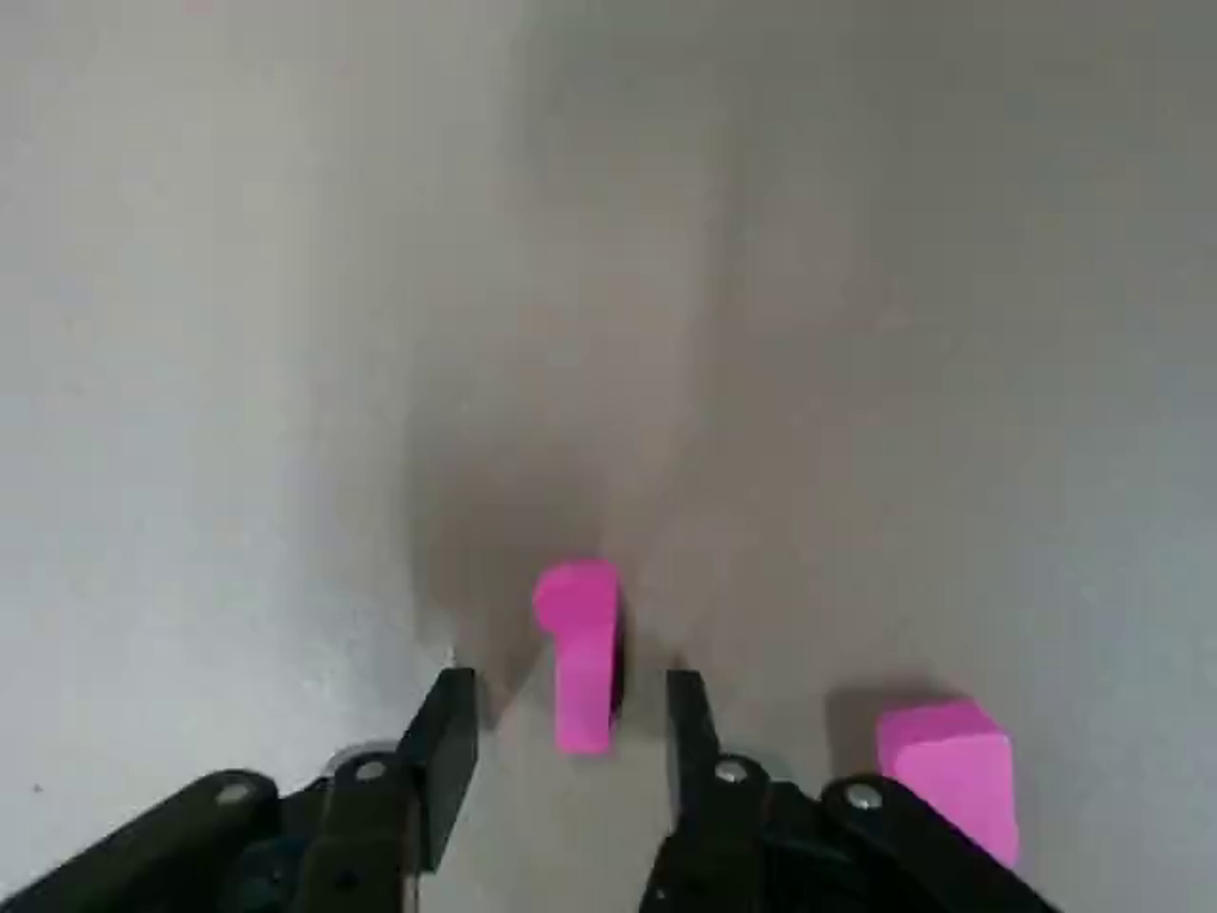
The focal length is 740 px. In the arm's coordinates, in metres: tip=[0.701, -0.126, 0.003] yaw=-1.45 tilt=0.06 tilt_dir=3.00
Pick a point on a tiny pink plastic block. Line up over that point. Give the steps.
Tiny pink plastic block: pixel (577, 590)
Where the gripper would land: (572, 706)
Offset right in the image: about 0.001 m
Offset up in the image: about 0.028 m
Image right, in the arm's axes = (cos(yaw), sin(yaw)) = (cos(-1.45), sin(-1.45)) = (0.121, -0.993)
Image up, in the arm's axes = (-sin(yaw), cos(yaw)) = (0.993, 0.121)
Move = offset right * image right + offset up * image up = 0.001 * (0.121, -0.993) + 0.028 * (0.993, 0.121) = (0.028, 0.002) m
Target = tip + move = (0.701, -0.126) + (0.028, 0.002) = (0.729, -0.124) m
Distance to move = sqrt(0.028^2 + 0.002^2) = 0.028 m
Lined up already (within 0.02 m)? 0.028 >= 0.02, so no
